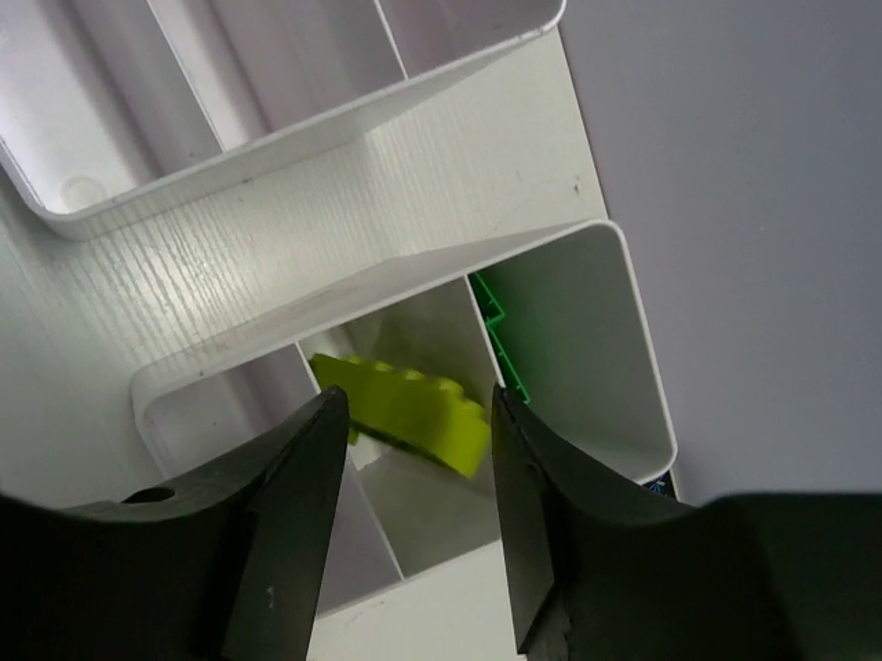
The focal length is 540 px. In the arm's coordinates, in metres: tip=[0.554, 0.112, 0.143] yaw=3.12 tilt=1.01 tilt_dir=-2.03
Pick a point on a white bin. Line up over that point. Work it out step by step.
White bin: at (573, 331)
Where the gripper would land: (280, 370)
Error right in the image ~ 0.079 m
Error up in the image ~ 0.020 m
Image right, in the arm's axes = (cos(yaw), sin(yaw)) = (cos(3.12), sin(3.12)) = (-1.000, 0.022)
Image up, in the arm's axes = (-sin(yaw), cos(yaw)) = (-0.022, -1.000)
Move = error right * image right + error up * image up = 0.079 * (-1.000, 0.022) + 0.020 * (-0.022, -1.000) = (-0.079, -0.018) m
Target = tip + move = (0.554, 0.112) + (-0.079, -0.018) = (0.475, 0.094) m
Length of the move = sqrt((-0.079)**2 + (-0.018)**2) = 0.081 m
Already lined up (within 0.02 m)? 0.081 >= 0.02, so no
